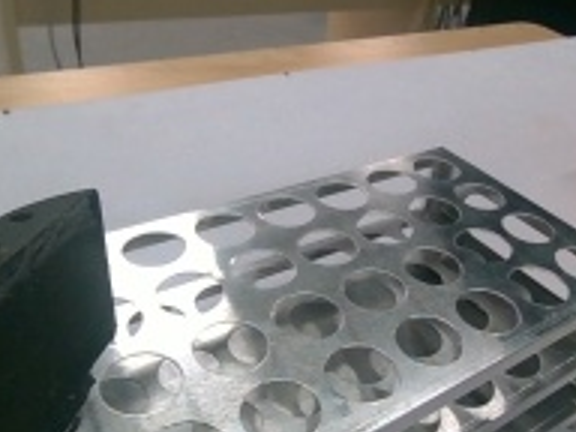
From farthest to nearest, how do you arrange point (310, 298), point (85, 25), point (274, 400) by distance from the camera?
1. point (85, 25)
2. point (310, 298)
3. point (274, 400)

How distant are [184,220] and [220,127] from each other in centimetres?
22.3

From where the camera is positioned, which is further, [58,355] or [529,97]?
[529,97]

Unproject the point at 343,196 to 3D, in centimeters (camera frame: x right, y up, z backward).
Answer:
(2.1, 0.7, -24.1)

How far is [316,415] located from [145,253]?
0.083m

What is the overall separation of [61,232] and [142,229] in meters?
0.128

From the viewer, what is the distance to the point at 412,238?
212mm

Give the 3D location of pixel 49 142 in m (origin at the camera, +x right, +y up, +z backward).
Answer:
(-0.137, 0.043, -0.396)

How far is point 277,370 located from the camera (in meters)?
0.163

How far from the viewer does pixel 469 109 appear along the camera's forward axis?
1.593 ft

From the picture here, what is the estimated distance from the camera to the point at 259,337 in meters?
0.172

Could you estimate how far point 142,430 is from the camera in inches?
5.86

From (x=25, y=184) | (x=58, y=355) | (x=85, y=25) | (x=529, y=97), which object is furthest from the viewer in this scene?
(x=85, y=25)

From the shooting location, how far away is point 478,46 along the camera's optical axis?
26.07 inches

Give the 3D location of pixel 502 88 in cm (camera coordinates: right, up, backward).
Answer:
(17.9, 10.7, -52.6)

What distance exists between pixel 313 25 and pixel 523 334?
2394 mm

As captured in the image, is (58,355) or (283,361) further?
(283,361)

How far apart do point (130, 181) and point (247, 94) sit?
13.9cm

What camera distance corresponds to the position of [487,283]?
0.640 ft

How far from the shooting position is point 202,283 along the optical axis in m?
0.189

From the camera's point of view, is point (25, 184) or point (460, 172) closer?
point (460, 172)

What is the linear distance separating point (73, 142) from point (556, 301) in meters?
0.300

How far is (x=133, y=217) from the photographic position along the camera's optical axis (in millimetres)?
338
